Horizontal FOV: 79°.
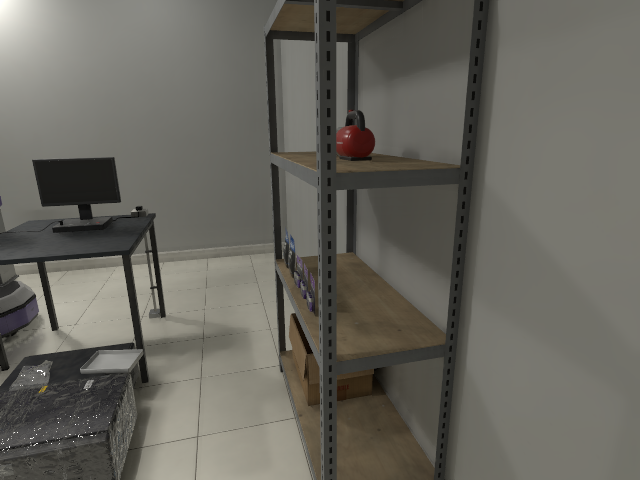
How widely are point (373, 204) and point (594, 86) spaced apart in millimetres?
1030

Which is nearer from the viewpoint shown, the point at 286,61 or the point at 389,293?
the point at 389,293

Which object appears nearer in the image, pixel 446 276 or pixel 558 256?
pixel 558 256

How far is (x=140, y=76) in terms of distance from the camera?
325.3 cm

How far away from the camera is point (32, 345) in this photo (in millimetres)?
2274

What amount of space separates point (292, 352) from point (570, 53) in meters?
1.629

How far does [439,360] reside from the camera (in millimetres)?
1228

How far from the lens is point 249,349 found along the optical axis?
2.203 metres

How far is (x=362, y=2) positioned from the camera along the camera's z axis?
4.013 feet

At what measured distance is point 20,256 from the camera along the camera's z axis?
1.619m

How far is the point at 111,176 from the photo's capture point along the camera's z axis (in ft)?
6.843

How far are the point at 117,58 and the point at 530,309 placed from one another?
3.548 meters

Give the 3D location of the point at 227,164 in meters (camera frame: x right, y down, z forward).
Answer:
(-0.859, -0.701, 3.613)

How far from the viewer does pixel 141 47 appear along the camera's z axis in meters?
3.201

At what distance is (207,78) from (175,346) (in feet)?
7.621

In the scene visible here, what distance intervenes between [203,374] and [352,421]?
2.821 feet

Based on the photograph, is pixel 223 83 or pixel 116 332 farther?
pixel 223 83

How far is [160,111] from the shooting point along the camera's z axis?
3.359 meters

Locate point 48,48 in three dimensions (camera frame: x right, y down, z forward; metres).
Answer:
(-2.126, -1.500, 3.047)

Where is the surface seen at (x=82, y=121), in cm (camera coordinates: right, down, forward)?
(-197.3, -98.5, 323.3)

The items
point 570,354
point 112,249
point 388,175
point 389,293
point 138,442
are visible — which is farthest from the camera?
point 112,249

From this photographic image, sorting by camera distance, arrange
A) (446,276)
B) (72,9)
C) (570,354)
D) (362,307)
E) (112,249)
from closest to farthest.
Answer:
(570,354) < (446,276) < (362,307) < (112,249) < (72,9)

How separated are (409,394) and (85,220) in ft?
6.143
